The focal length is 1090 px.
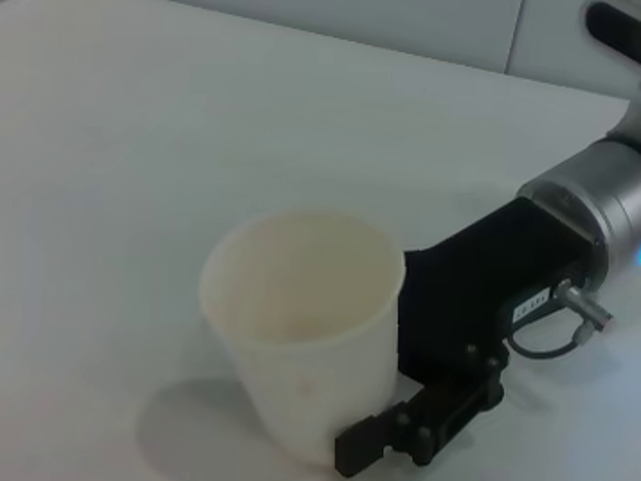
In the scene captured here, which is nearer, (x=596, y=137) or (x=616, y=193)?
(x=616, y=193)

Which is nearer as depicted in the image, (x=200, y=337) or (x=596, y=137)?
(x=200, y=337)

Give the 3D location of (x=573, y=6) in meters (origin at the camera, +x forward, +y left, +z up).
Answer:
(0.849, -0.192, 0.178)

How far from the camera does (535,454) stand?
1.471 ft

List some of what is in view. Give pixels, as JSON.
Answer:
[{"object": "cup", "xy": [296, 330]}]

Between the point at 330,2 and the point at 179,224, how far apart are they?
36.9 centimetres

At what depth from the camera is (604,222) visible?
1.523 feet

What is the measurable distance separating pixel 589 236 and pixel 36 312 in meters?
0.243

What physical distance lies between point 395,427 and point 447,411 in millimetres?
21

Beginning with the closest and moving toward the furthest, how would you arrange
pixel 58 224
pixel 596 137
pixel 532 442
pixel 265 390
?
pixel 265 390, pixel 532 442, pixel 58 224, pixel 596 137

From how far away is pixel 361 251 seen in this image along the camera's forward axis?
0.424 meters

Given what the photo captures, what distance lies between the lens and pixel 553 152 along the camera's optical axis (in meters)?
0.751

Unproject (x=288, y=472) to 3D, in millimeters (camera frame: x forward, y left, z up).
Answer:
(416, 12, -89)

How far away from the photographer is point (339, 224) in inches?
16.77

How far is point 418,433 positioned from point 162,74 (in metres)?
0.438

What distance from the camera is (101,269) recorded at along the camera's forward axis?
0.528 m

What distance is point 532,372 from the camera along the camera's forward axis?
50.4 centimetres

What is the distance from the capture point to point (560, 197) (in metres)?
0.474
